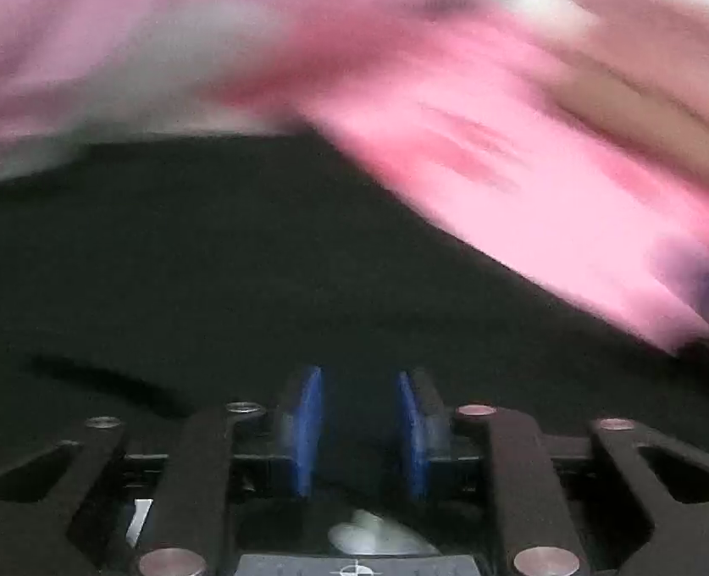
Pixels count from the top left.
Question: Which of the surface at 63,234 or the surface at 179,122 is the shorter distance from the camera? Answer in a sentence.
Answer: The nearer one is the surface at 63,234.

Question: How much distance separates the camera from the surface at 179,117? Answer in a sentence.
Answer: I'd say 320 mm.

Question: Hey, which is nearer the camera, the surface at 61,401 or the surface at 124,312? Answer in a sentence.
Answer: It's the surface at 61,401.

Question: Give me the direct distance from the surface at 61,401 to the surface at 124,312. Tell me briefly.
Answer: Around 44 mm.

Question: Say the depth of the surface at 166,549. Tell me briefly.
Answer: 67 mm.

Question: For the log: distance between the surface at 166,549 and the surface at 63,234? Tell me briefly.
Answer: Looks like 188 mm.

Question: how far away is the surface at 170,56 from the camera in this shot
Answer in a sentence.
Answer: The depth is 290 mm.

